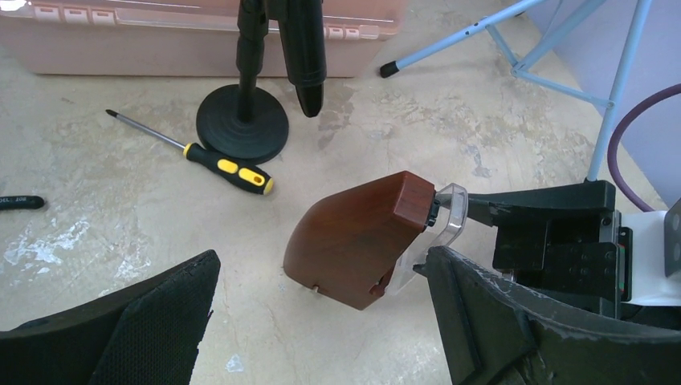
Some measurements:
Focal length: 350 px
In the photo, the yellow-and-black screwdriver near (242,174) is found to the left of the gripper.
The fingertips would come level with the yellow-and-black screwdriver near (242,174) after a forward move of 18.9 centimetres.
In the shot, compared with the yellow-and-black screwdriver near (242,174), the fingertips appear lower.
